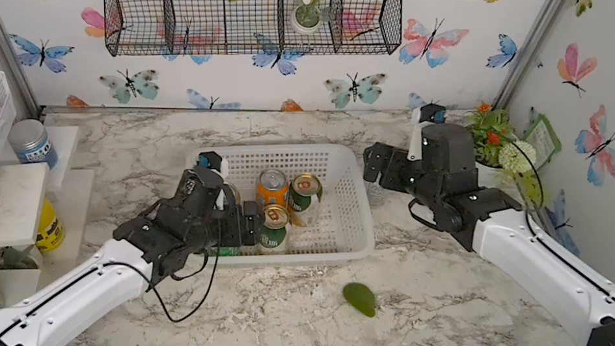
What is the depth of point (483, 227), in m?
0.59
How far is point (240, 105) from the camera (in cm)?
126.0
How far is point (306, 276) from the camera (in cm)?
95.1
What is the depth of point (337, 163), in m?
1.02
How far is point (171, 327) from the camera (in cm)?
89.1
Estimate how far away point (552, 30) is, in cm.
106.0
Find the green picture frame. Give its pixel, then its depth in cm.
(543, 135), 110.4 cm
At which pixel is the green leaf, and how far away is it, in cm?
(362, 300), 91.1 cm
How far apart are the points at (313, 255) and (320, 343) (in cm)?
17.2
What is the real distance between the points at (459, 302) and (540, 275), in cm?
43.6
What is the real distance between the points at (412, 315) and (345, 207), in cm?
23.4
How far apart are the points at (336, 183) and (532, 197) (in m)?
0.38
